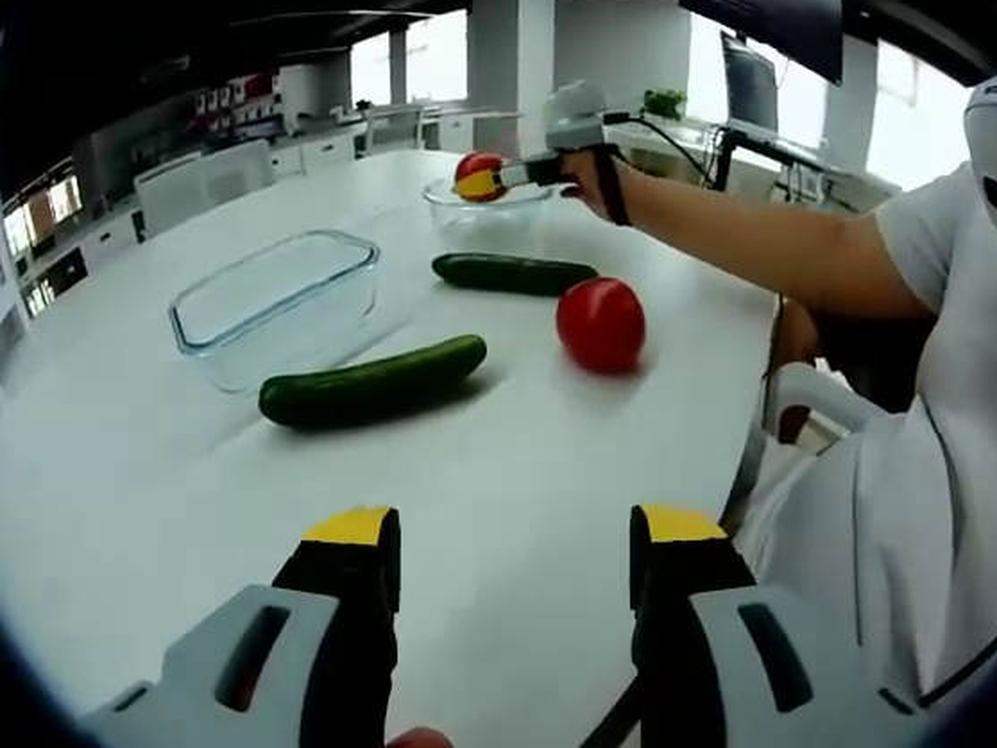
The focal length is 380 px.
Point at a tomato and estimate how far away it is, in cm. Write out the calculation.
Location: (598, 310)
Endpoints: (601, 278), (601, 373)
Size in pixels = 373 - 278 = 95 px
Physical size ≈ 6.6 cm
Distance = focal length * physical size / size in pixels = 380 * 6.6 / 95 = 26.4 cm
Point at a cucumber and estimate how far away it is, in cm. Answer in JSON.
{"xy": [371, 391], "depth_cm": 22.1}
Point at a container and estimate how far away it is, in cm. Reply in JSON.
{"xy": [289, 308], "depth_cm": 24.1}
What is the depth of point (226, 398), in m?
0.234
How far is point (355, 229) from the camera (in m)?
0.521
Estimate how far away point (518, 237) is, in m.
0.488
